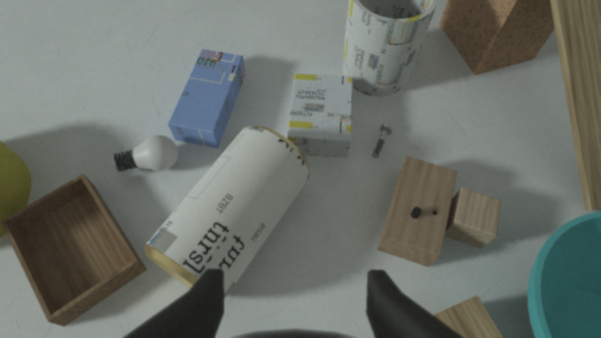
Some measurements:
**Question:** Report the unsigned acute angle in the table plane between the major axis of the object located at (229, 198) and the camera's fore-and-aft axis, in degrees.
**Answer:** 31

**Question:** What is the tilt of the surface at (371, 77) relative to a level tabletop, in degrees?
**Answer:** 87

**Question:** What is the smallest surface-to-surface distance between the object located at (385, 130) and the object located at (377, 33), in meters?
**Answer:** 0.038

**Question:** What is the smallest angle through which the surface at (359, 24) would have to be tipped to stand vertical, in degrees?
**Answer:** 0

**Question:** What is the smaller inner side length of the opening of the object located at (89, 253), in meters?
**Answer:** 0.061

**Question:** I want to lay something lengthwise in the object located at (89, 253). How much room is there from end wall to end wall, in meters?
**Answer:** 0.087

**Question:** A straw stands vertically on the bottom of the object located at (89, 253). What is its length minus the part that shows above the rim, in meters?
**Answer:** 0.019

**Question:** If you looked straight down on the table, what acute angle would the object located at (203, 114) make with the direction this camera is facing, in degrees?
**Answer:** 12

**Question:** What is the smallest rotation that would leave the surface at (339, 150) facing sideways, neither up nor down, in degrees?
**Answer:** 0

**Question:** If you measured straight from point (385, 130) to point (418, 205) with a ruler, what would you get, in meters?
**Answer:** 0.089

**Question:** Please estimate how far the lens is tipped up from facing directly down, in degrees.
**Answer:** 29

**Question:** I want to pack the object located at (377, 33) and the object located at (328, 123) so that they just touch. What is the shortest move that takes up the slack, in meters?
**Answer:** 0.009

